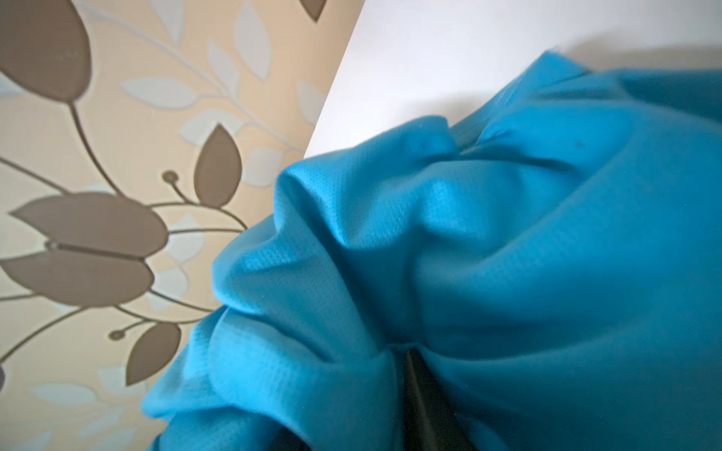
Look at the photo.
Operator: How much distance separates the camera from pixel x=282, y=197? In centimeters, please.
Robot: approx. 9.2 centimeters
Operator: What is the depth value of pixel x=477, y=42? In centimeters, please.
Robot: approx. 15.6 centimeters
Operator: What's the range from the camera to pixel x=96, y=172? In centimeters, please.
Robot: approx. 30.4 centimeters
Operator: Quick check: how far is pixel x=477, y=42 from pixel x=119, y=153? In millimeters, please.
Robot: approx. 402 millimeters
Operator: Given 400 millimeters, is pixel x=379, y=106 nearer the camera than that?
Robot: yep
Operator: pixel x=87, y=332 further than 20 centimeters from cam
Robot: yep
